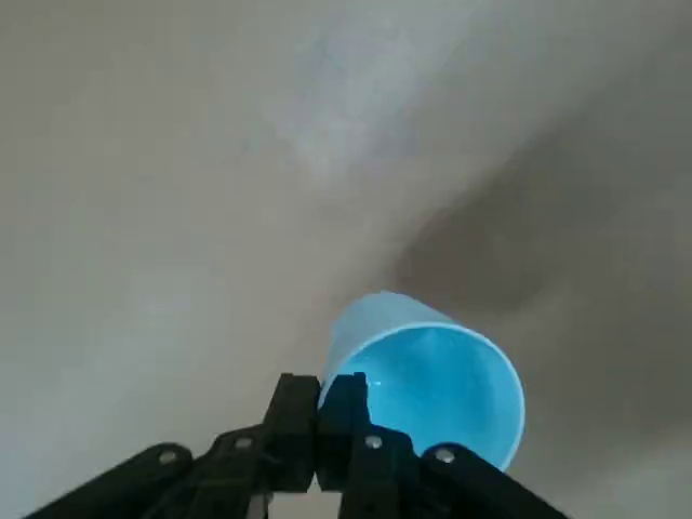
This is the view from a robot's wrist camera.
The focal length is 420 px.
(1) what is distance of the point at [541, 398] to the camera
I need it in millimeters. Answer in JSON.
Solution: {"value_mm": 319}
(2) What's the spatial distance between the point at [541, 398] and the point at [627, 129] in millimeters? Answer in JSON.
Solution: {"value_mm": 198}
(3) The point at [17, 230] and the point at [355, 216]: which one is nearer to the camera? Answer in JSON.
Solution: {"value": "point at [355, 216]"}
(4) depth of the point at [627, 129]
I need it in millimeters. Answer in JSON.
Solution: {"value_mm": 247}
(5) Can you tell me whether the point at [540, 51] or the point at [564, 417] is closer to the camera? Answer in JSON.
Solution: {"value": "point at [540, 51]"}
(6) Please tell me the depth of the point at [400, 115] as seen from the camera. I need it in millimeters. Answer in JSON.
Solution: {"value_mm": 265}
